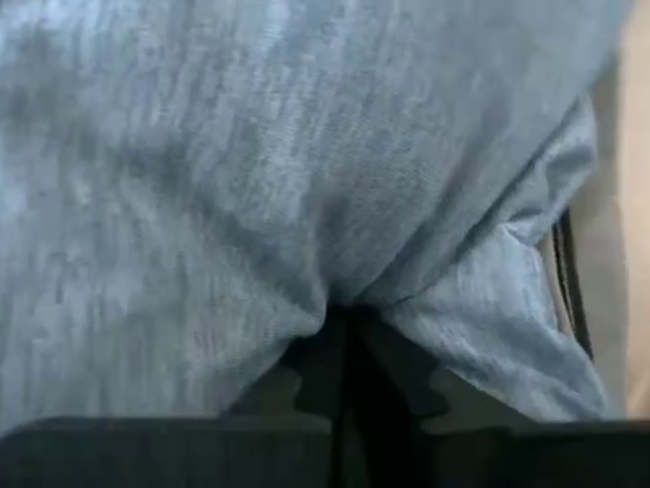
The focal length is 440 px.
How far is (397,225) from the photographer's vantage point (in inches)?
3.61

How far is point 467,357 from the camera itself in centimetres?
8.9

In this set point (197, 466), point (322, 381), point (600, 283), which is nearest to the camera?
point (197, 466)

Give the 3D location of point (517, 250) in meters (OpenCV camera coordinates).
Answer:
(0.043, 0.001, 0.099)

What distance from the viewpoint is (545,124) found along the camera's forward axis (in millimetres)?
105

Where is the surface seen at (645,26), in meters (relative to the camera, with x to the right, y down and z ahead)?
(0.099, -0.067, 0.140)

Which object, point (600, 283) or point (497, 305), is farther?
point (600, 283)

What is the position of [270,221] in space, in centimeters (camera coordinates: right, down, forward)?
(-1.1, -0.4, 8.4)

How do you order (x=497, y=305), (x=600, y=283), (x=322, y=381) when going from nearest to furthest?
(x=322, y=381)
(x=497, y=305)
(x=600, y=283)

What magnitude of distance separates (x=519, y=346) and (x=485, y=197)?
33mm

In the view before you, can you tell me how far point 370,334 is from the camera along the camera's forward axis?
8.8 centimetres

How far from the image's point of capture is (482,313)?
9.2 cm

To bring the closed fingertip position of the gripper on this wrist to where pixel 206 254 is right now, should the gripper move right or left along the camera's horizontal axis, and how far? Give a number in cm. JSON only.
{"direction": "left", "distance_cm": 2.9}

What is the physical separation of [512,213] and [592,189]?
1.76 inches

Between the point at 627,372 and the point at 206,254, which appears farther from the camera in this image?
the point at 627,372

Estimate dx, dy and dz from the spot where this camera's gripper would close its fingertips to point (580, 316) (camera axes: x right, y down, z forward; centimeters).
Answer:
(6.6, 0.0, 1.4)

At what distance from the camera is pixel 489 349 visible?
9.1cm

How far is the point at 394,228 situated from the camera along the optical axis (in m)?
0.091

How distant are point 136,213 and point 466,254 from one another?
0.230 ft

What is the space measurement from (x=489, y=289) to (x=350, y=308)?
0.030 meters

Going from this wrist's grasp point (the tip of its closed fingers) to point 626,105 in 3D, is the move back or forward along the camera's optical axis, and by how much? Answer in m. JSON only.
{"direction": "forward", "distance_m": 0.027}

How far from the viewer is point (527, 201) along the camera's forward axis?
0.340ft

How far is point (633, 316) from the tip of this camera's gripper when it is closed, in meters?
0.089

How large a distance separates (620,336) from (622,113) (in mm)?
67

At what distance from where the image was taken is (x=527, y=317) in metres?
0.092

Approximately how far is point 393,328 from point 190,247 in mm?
45

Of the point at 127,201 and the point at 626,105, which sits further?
the point at 626,105
